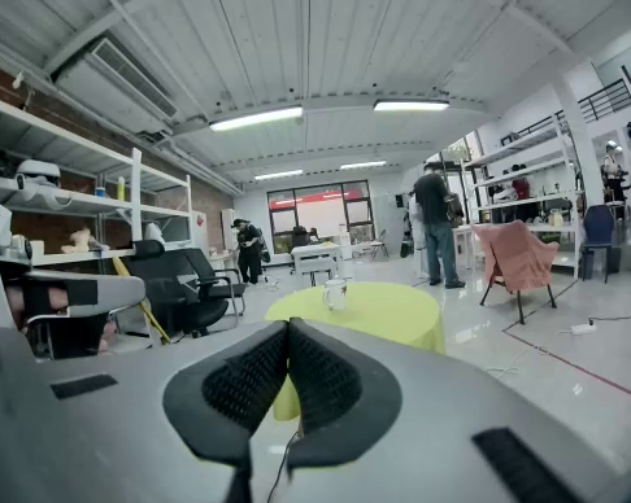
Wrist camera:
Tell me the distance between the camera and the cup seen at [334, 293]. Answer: Roughly 0.74 m
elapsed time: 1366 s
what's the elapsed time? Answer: 1366 s
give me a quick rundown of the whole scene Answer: It's a large indoor workspace with a glossy pale floor, white shelving on both sides and windows at the back. A round table with a yellow-green cover stands in front of the gripper with a white mug on it. There are black chairs on the left, a pink-covered chair on the right, and people standing further back.
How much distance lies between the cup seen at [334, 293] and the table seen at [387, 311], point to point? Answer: Roughly 0.21 m
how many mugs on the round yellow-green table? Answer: Just one
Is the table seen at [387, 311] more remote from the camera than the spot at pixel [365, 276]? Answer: No
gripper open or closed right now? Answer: The gripper is closed, with its fingertips together.
